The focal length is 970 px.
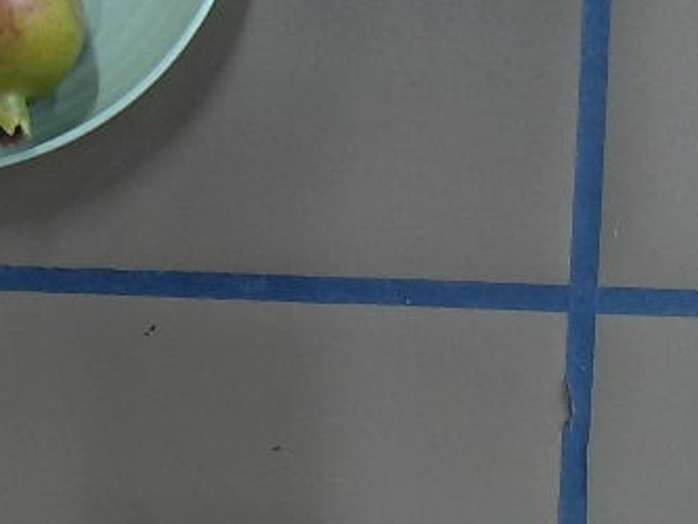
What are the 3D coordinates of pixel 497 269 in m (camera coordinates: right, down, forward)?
(0.055, 0.003, 0.359)

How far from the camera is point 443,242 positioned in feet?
1.184

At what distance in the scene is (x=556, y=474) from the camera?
1.158ft

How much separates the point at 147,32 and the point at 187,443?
0.498 feet

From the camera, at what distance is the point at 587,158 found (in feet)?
1.183

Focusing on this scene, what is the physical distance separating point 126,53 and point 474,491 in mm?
205

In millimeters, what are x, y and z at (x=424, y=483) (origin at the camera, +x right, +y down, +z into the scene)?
(28, 82, 355)

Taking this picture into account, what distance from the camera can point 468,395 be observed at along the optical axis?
1.170ft

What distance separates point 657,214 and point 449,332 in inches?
3.40

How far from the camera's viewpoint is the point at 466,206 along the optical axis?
0.361 meters

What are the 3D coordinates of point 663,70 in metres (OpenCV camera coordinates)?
(0.114, -0.069, 0.362)

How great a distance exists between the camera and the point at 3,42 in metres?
0.309

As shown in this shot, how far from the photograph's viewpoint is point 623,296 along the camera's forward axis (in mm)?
356

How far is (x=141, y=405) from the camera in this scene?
1.186 ft

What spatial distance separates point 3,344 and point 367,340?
139 mm

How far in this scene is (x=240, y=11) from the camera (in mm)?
370

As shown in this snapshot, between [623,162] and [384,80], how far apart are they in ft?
0.304

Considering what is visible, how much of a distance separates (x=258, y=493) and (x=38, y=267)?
4.72 inches
